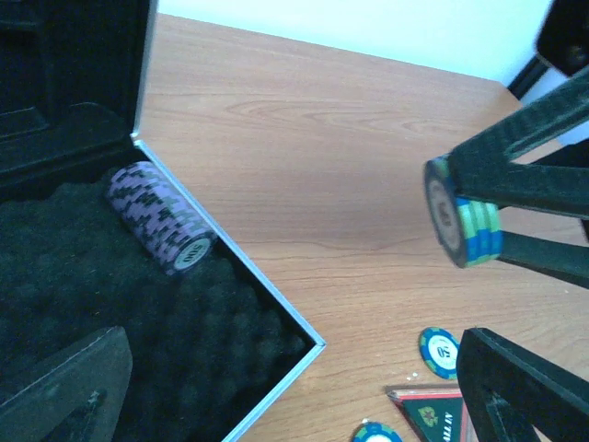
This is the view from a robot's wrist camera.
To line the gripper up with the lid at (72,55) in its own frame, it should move 13 cm to the left and 7 cm up.
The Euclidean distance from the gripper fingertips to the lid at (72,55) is 21 cm.
